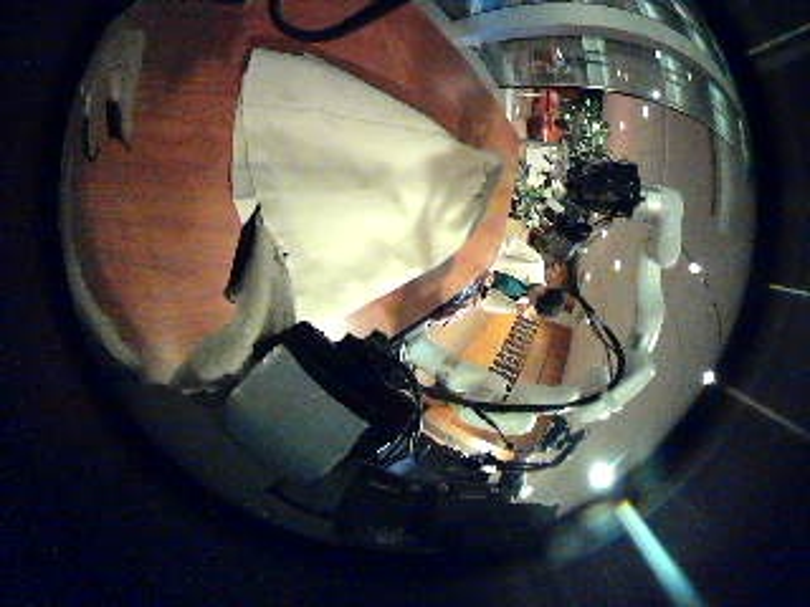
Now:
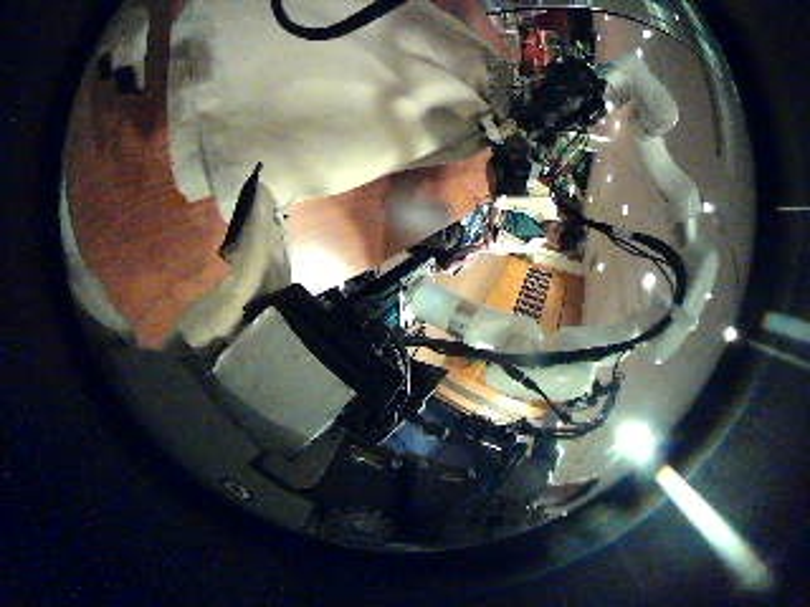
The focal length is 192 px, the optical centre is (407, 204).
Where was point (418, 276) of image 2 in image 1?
[418, 333]
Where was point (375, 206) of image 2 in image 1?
[403, 300]
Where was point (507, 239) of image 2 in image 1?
[496, 297]
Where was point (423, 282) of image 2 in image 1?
[421, 337]
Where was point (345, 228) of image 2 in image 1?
[384, 316]
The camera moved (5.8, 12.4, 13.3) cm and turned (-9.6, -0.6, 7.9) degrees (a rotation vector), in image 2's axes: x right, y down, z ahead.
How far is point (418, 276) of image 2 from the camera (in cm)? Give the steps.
In image 1: (418, 333)
Lens distortion: too large to triangulate
Estimated depth ≈ 45.4 cm
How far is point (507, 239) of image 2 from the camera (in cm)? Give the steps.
In image 1: (496, 297)
Lens distortion: too large to triangulate
Estimated depth ≈ 111.9 cm
